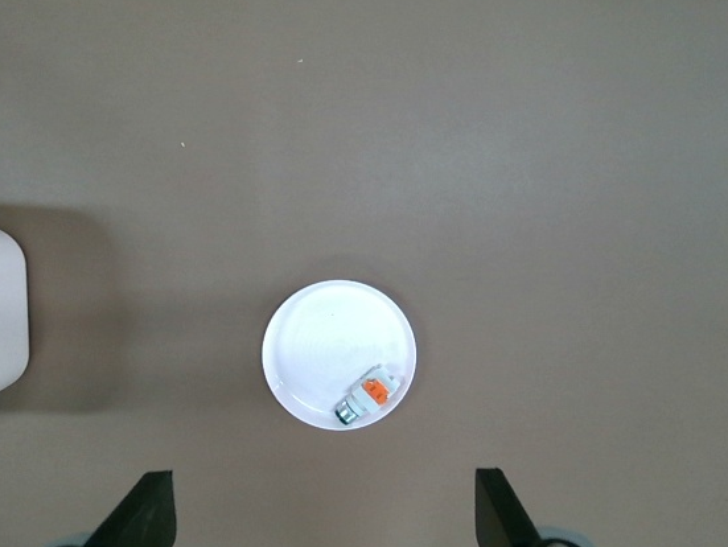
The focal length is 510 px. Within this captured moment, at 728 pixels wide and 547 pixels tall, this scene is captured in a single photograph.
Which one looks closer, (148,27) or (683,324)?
(148,27)

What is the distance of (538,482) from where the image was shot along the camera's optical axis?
64.8cm

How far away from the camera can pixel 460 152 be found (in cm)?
60.5

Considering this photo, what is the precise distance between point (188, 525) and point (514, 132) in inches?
25.13

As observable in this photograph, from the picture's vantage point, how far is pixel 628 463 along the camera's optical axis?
2.120 ft

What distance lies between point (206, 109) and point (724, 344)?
691mm

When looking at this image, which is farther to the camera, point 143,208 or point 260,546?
point 260,546

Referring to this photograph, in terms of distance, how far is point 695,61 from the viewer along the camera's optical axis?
1.960 ft

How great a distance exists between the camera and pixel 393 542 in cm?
65.3

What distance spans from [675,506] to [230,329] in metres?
0.616

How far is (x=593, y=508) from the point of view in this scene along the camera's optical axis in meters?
0.652

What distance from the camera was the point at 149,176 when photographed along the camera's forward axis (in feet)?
1.978

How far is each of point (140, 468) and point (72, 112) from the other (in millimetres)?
443

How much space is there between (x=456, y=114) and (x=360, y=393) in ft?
1.135

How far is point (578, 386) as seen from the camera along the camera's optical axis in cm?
63.5

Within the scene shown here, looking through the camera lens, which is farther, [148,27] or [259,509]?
[259,509]

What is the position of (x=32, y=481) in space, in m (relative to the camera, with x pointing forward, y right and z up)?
(0.639, -0.427, -0.268)

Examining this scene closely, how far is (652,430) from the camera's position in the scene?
64.2 cm

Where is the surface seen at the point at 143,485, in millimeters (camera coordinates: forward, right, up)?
(138, -61, -59)

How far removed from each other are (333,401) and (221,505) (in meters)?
0.205

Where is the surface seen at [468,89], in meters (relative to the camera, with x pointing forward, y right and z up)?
(0.598, 0.120, 0.213)
